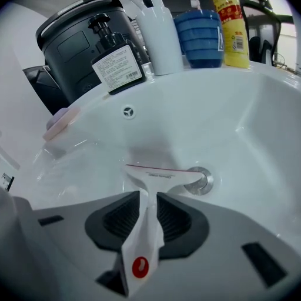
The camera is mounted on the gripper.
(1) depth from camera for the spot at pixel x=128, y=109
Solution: Around 0.138 m.
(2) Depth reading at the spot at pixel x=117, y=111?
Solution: Around 0.142 m.
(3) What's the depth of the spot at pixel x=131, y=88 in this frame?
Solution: Around 0.119 m.
